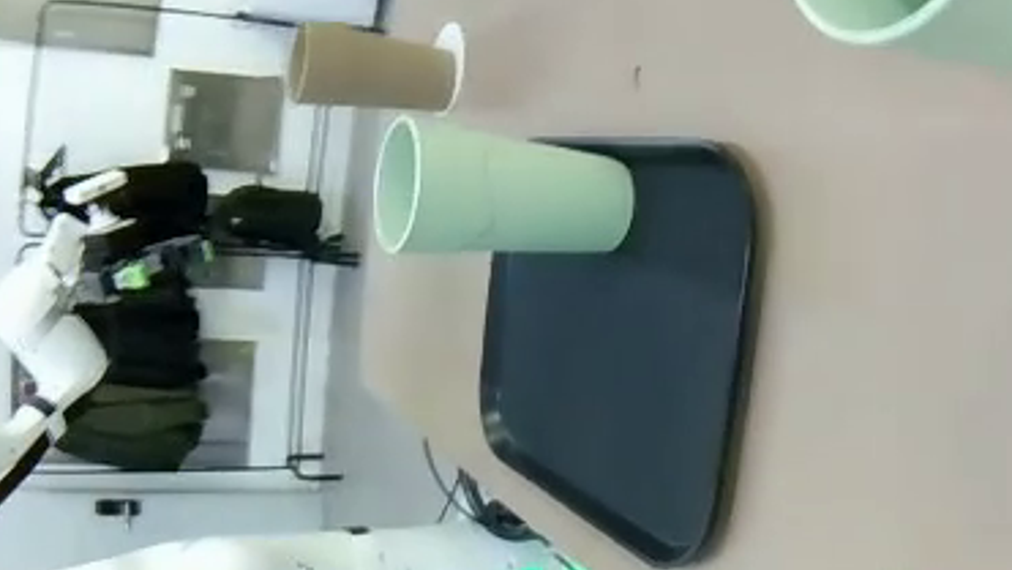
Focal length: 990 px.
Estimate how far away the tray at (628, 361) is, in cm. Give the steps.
Actual span ≈ 26.6 cm
Edge pixels: (594, 529), (643, 139)
Span in the image = √((643 - 594)² + (529 - 139)²) = 393 px
Distance = focal length × actual span / span in the image = 990 × 26.6 / 393 = 67.0 cm
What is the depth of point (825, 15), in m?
0.282
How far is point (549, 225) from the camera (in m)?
0.635
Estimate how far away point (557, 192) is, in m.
0.630
